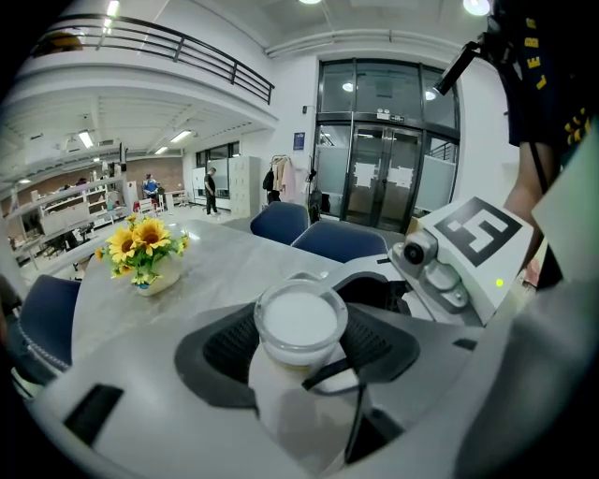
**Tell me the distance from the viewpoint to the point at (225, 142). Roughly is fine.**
428 centimetres.

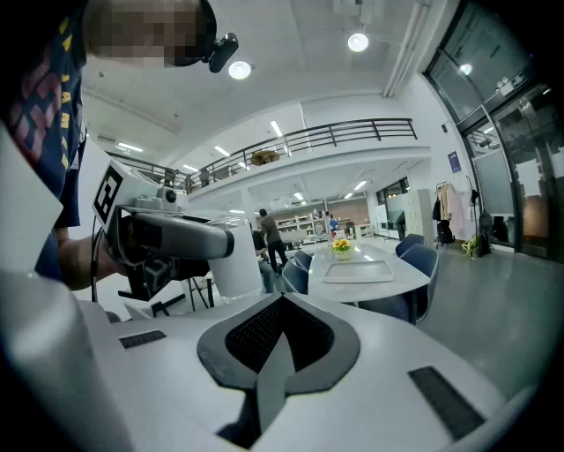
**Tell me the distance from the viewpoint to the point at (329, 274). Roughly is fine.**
79 centimetres.

